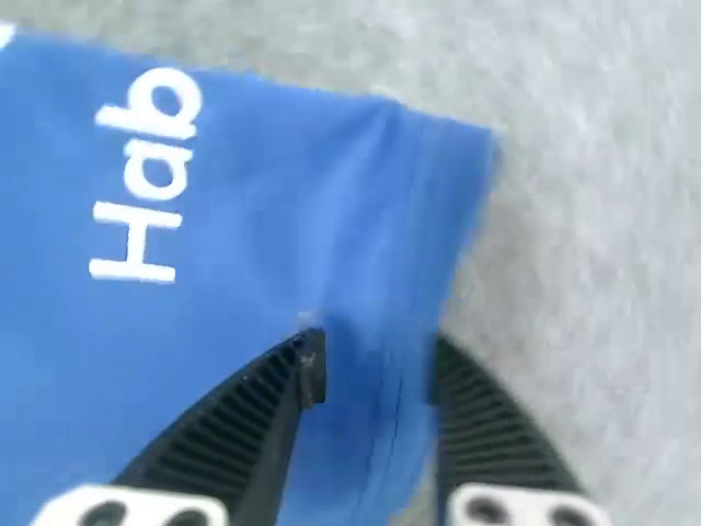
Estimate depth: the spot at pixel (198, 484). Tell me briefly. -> The distance from the camera to the spot at pixel (198, 484) is 80 mm.
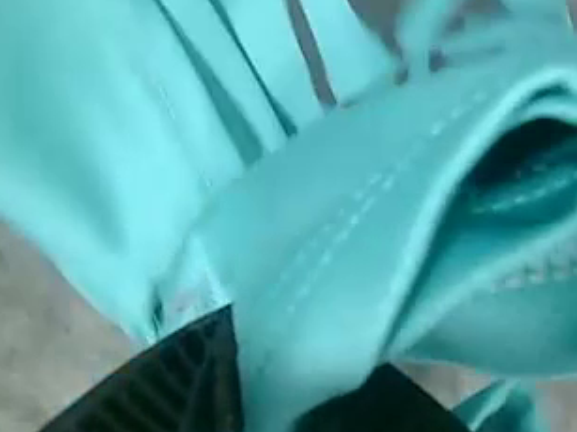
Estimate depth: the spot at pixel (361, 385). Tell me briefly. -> The distance from the camera to the spot at pixel (361, 385) is 117 mm.
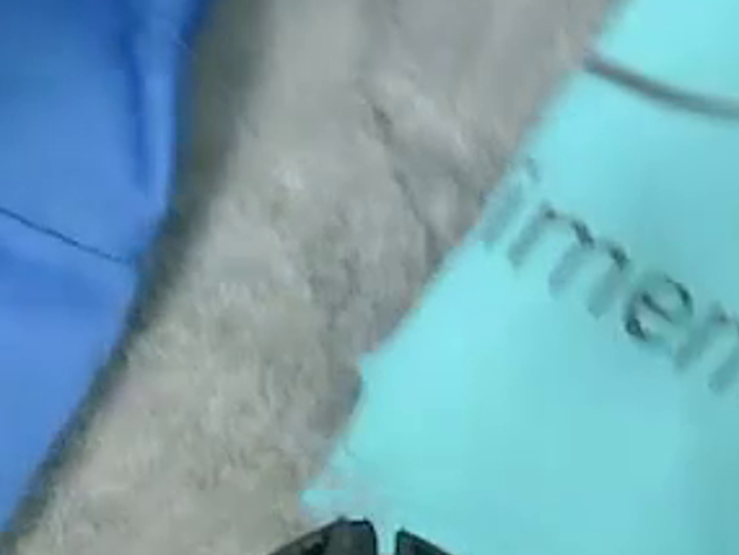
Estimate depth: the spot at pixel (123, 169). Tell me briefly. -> The distance from the camera to the spot at pixel (123, 169) is 241 mm.
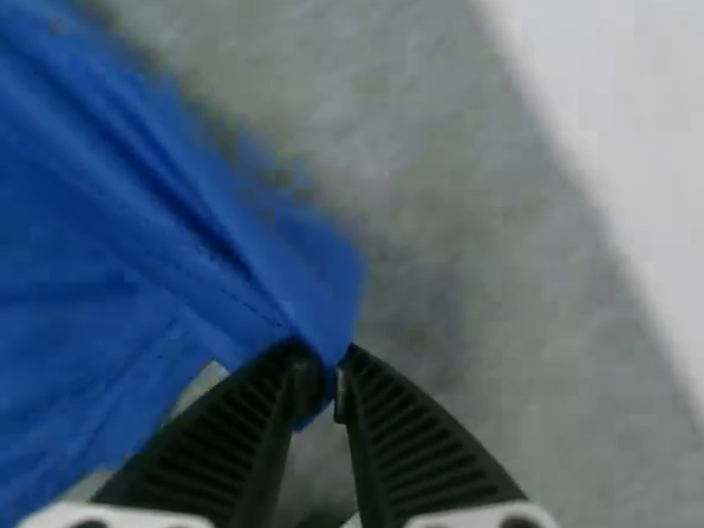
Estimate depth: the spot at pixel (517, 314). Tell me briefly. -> The distance from the camera to the spot at pixel (517, 314) is 305 mm.
